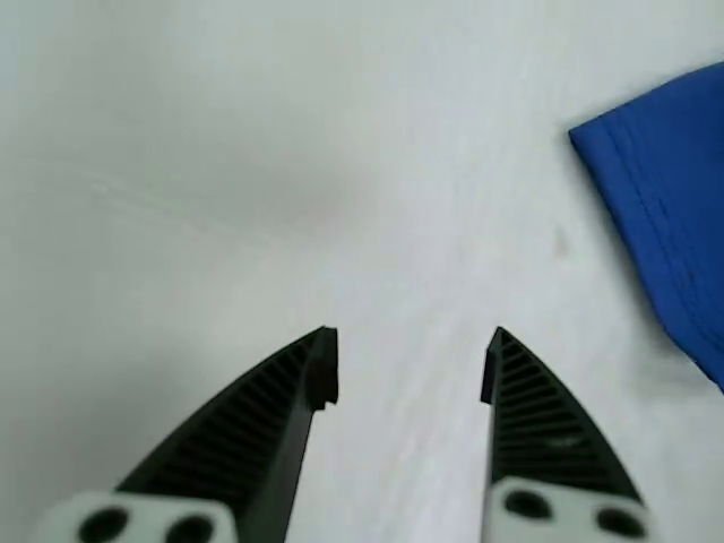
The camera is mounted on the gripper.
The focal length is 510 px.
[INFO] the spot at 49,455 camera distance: 22 cm.
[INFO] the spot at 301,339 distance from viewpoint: 13 cm.
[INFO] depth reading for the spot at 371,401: 20 cm.
